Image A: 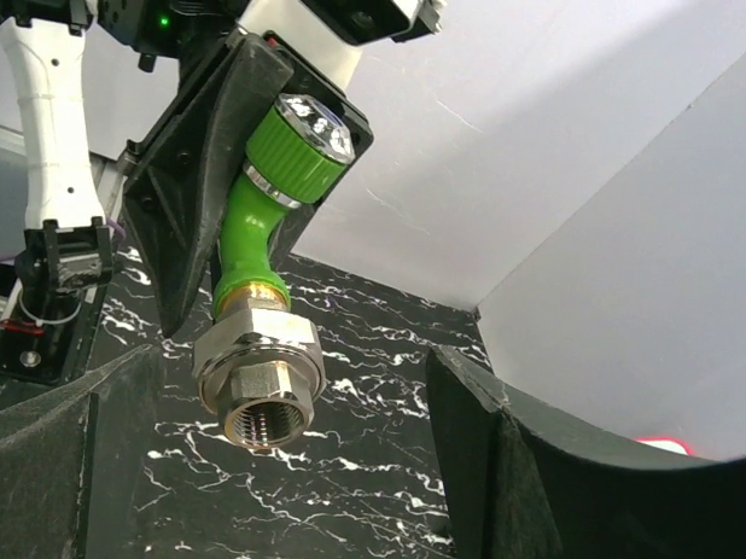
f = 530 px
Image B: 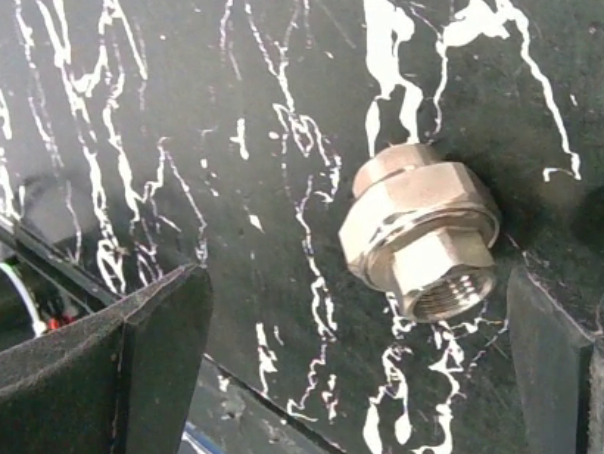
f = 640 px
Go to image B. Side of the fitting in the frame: right.
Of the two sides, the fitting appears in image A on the left.
